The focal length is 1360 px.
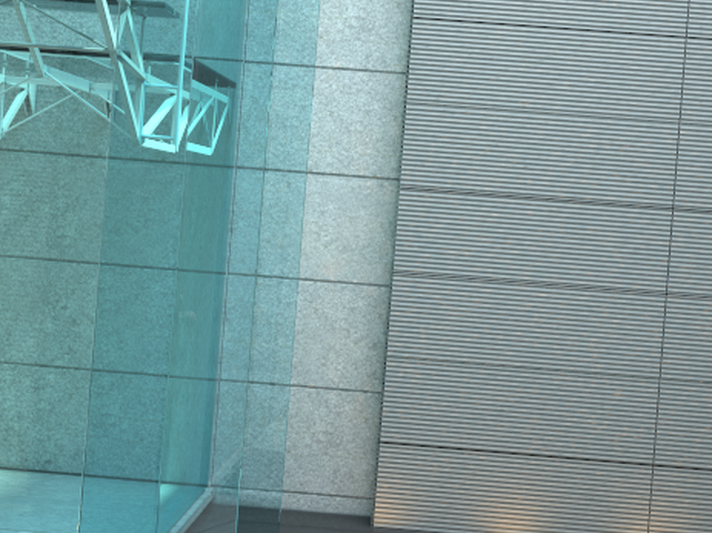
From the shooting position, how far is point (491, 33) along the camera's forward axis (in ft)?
16.1

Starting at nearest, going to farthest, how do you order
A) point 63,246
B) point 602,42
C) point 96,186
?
point 63,246, point 96,186, point 602,42

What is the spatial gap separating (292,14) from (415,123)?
895 millimetres

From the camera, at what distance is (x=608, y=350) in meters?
4.91

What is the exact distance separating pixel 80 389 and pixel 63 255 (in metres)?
0.39

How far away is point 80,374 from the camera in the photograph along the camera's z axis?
127 inches

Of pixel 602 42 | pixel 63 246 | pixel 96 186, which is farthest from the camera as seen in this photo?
pixel 602 42

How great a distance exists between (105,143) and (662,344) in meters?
2.49

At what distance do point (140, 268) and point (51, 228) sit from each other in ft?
1.44

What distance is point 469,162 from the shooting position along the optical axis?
492 centimetres

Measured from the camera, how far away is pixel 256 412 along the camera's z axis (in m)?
4.24

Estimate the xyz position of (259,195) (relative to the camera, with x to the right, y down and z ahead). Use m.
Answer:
(-0.23, -0.17, 3.26)

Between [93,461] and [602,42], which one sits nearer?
[93,461]

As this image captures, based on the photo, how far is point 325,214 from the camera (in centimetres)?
515

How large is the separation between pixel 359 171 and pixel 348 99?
0.28 meters

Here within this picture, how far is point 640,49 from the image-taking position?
4874 mm

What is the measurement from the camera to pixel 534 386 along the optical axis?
4939 mm

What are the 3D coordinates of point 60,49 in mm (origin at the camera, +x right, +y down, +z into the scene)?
(-612, -450, 2828)

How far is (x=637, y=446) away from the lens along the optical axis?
194 inches

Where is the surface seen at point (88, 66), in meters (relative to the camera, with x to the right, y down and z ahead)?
(-0.60, -0.45, 3.05)

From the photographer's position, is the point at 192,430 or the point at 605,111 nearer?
the point at 192,430

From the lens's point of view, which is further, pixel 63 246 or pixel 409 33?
pixel 409 33

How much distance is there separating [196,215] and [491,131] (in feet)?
6.24
